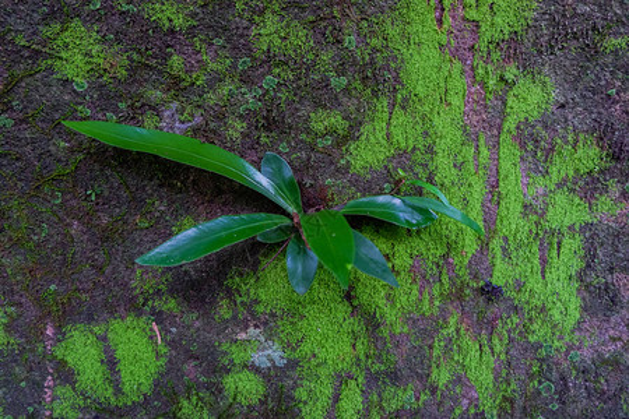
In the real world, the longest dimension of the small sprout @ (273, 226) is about 18 centimeters.
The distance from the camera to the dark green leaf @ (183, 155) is 18 centimeters.
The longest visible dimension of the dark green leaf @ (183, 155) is 11 centimeters.
